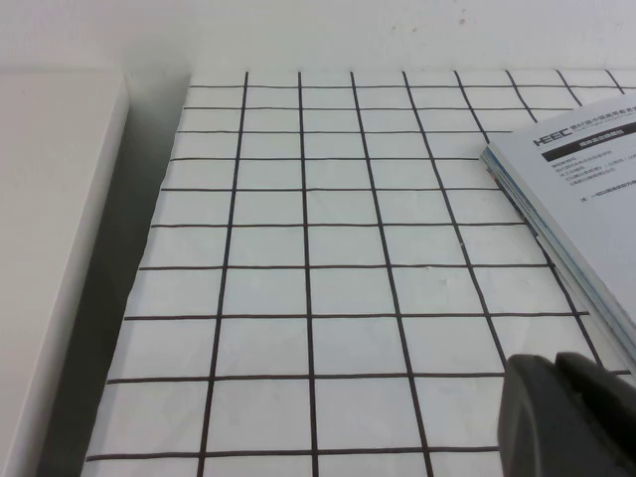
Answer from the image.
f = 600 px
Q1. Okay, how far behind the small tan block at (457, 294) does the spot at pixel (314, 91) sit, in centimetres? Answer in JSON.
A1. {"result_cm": null}

Q2. Checking: how far is the book from my camera right now, in centimetres? Answer in JSON.
A2. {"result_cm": 41.2}

Q3. Give the depth of the spot at pixel (397, 205) relative to the camera. (Unit: centimetres) Answer in JSON.
A3. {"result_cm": 42.0}

